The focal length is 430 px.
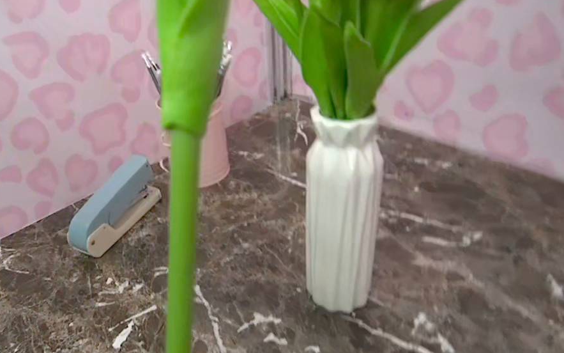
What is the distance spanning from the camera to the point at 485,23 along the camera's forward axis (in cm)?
64.4

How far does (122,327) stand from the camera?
409 mm

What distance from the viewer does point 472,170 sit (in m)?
0.627

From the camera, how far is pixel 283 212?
1.859 feet

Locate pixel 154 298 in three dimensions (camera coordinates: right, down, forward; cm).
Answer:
(-14.0, 12.5, 44.3)

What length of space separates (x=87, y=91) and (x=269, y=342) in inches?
18.77

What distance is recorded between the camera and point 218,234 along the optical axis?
0.533 metres

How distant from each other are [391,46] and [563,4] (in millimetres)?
376

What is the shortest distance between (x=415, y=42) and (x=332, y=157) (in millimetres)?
89

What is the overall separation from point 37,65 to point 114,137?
0.170 metres

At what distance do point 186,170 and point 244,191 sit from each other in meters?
0.546

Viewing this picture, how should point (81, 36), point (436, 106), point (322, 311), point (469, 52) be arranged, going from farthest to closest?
point (436, 106), point (469, 52), point (81, 36), point (322, 311)

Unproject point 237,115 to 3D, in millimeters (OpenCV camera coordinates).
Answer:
(-96, -112, 883)

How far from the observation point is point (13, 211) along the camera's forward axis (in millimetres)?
613

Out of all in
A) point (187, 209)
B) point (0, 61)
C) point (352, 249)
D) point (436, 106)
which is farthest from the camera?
point (436, 106)

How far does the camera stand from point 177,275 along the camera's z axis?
0.064 meters

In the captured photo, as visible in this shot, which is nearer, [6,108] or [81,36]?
[6,108]

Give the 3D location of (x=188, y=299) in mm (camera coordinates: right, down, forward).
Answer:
(-15, 18, 66)

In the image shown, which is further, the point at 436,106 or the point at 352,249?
the point at 436,106

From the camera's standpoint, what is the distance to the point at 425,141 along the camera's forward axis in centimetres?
69.5

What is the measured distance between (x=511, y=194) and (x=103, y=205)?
48.2 cm

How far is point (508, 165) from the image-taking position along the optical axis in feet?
2.081

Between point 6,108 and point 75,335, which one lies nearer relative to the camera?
point 75,335
